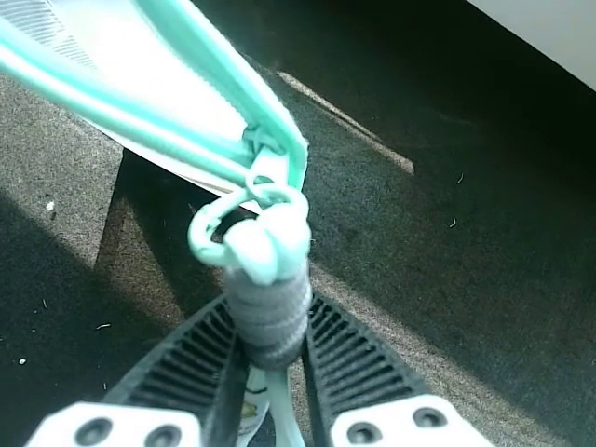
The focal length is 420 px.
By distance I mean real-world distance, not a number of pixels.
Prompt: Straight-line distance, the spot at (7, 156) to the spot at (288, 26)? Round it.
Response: 23 centimeters

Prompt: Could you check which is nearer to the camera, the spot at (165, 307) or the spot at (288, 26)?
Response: the spot at (165, 307)

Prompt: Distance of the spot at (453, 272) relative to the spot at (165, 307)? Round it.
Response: 20 centimeters

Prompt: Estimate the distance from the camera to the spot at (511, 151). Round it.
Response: 35 centimeters

